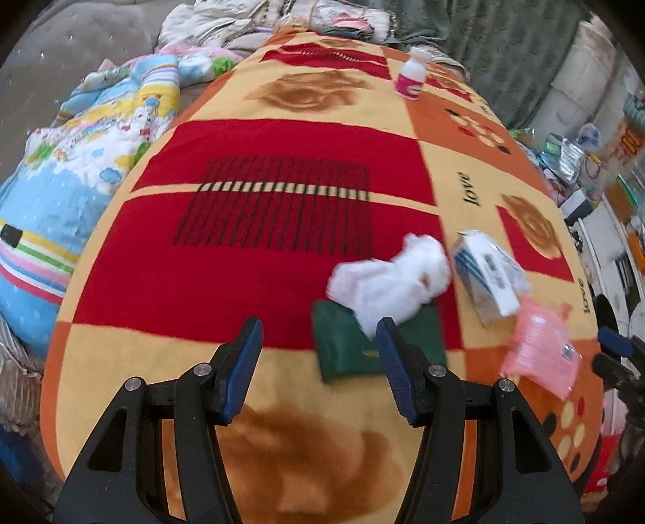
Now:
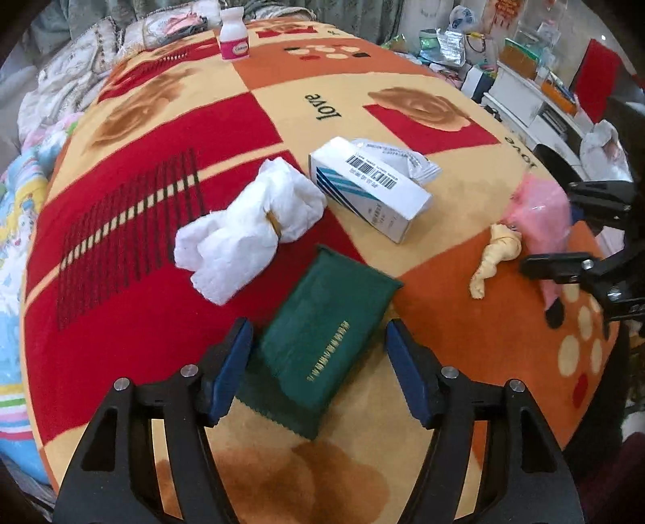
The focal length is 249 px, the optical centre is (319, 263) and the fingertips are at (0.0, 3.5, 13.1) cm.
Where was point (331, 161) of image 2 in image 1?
[474, 249]
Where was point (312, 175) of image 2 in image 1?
[454, 249]
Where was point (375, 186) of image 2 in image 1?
[493, 283]
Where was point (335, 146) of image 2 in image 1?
[480, 239]
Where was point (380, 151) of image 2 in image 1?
[502, 257]
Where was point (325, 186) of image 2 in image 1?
[461, 263]
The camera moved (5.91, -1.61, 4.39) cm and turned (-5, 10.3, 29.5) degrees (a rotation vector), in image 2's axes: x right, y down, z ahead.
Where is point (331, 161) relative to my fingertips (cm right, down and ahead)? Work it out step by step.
In image 1: (474, 249)
Lens distortion: too large to triangulate
Estimated depth: about 13.5 cm
Right of the camera: about 0.7 cm
Down from the camera: about -5.9 cm
Offset = (right, down, depth) - fingertips = (0.7, -5.9, 13.5) - (0.0, 3.5, 13.1) = (0.7, -9.4, 0.4) cm
Between the fingers? no
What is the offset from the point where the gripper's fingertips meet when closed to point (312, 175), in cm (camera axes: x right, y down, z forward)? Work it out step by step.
In image 1: (454, 249)
Lens distortion: too large to triangulate
Estimated depth: about 15.4 cm
Right of the camera: about -0.5 cm
Down from the camera: about -5.7 cm
Offset = (right, down, depth) - fingertips = (-0.5, -5.7, 15.4) - (0.0, 3.5, 13.1) = (-0.5, -9.2, 2.3) cm
Between the fingers? no
